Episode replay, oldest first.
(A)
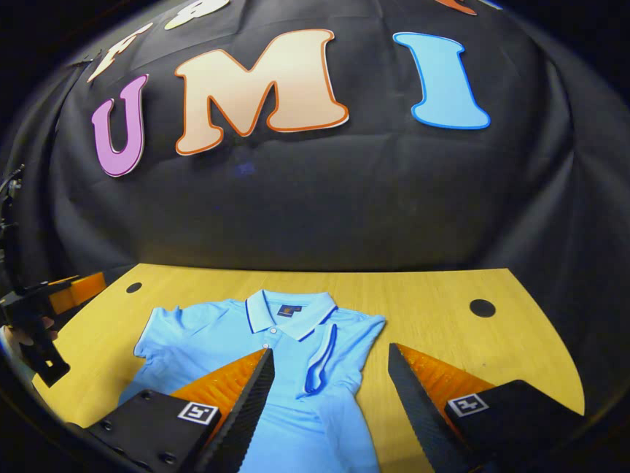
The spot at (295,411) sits 20 cm from the camera.
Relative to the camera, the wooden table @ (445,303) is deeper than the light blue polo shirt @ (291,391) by 12 cm.
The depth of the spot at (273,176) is 42 cm.
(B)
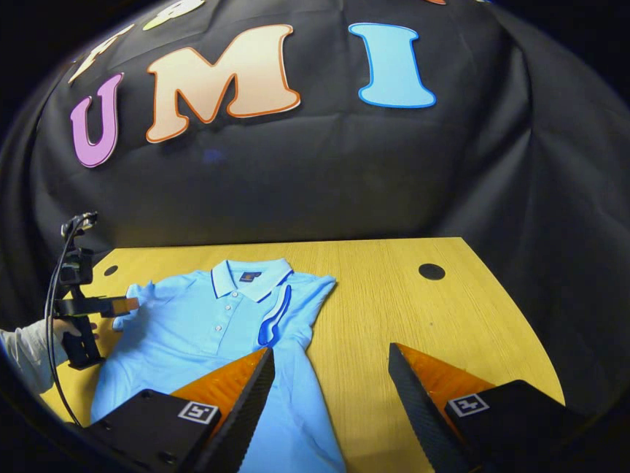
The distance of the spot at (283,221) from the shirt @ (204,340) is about 33 cm.
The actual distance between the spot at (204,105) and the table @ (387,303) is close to 55 cm.
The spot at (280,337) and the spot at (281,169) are 35 cm apart.
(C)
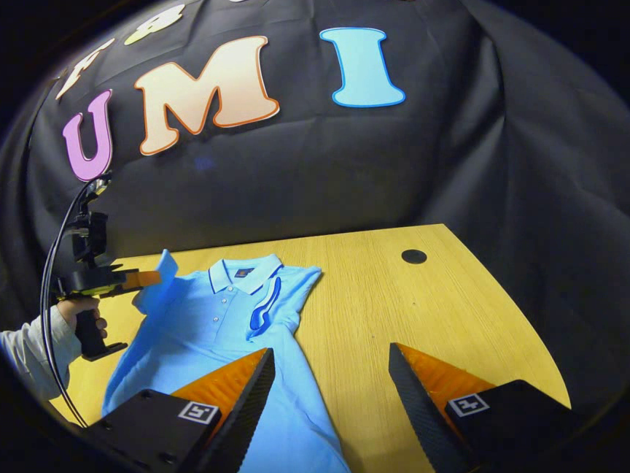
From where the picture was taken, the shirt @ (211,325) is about 33 cm away.
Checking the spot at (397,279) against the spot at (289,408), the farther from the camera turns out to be the spot at (397,279).
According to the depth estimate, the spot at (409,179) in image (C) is 52 cm from the camera.
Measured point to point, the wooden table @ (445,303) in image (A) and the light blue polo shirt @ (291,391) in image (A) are 31 cm apart.
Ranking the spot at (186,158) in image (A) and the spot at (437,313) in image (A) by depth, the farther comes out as the spot at (186,158) in image (A).
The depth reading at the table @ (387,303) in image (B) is 35 cm.
